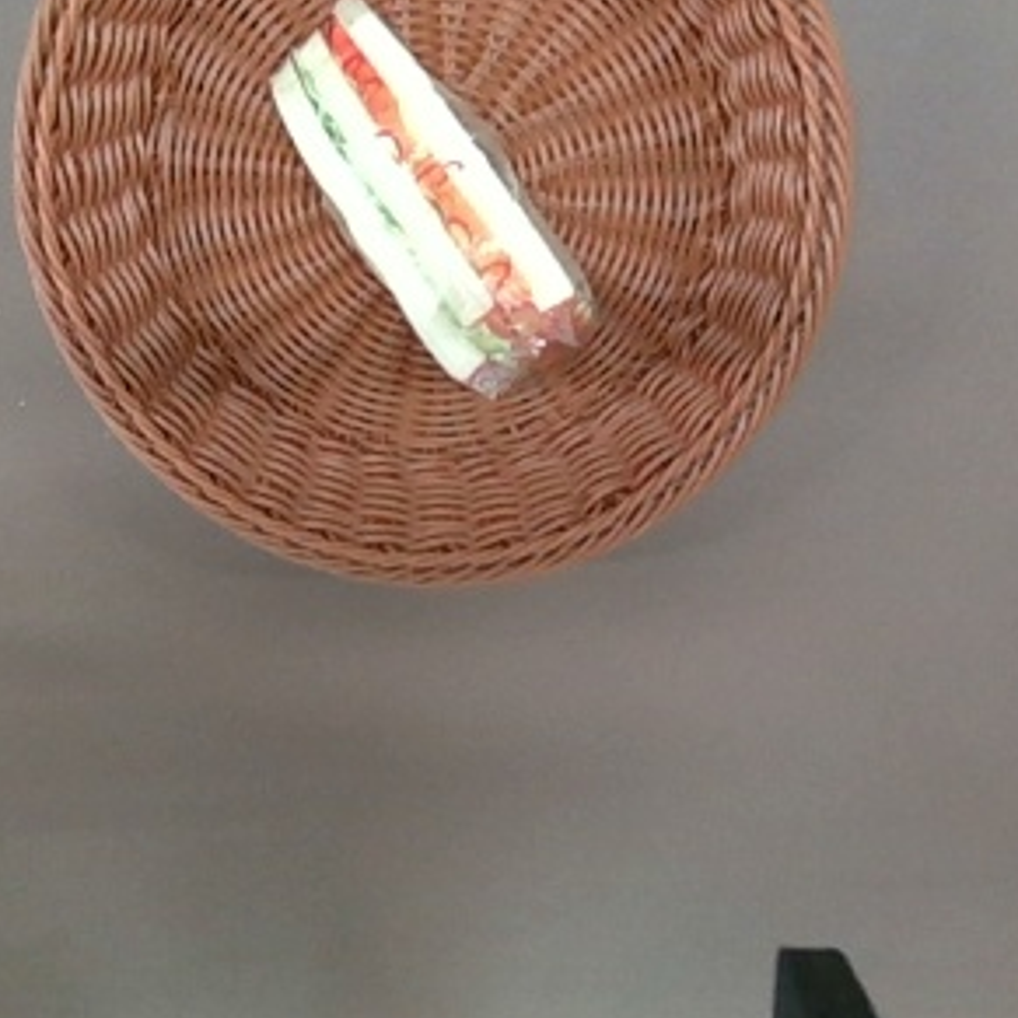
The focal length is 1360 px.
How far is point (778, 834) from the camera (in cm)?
62.8
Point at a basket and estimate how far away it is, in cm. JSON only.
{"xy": [166, 372], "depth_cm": 51.9}
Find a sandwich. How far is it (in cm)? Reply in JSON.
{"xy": [432, 197], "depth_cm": 43.5}
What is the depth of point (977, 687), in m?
0.60
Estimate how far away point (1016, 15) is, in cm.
50.4
